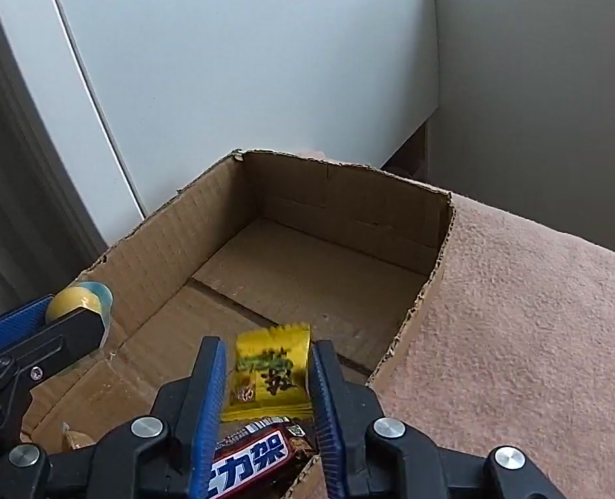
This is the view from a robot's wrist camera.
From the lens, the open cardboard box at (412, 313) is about 16.3 centimetres away.
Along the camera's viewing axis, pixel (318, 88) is 42.0 centimetres out.
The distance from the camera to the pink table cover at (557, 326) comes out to 21.9 centimetres.
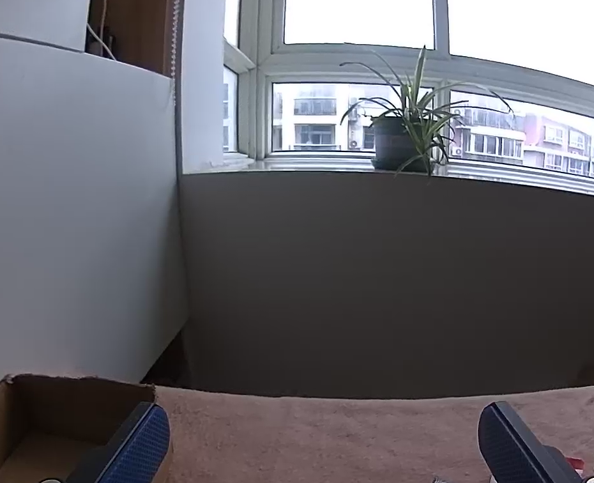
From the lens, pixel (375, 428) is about 31.0 centimetres away.
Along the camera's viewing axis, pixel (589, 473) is 21.2 centimetres out.
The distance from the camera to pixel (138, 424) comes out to 9.1 centimetres.
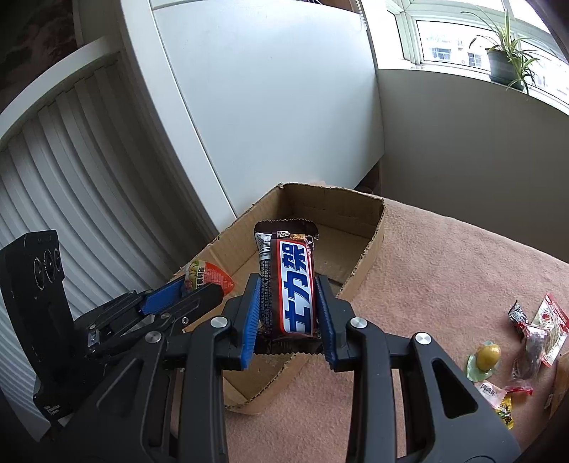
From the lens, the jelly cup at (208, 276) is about 15.4 centimetres away.
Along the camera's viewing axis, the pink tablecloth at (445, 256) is 22.3 centimetres out.
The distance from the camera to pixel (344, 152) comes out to 52.4 centimetres.
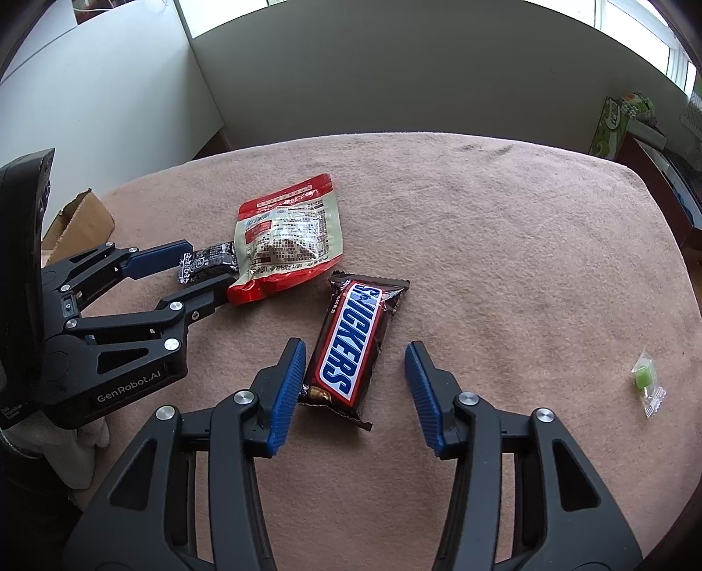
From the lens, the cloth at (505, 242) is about 14.8 centimetres away.
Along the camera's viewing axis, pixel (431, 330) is 12.9 centimetres out.
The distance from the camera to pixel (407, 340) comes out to 12.8 centimetres.
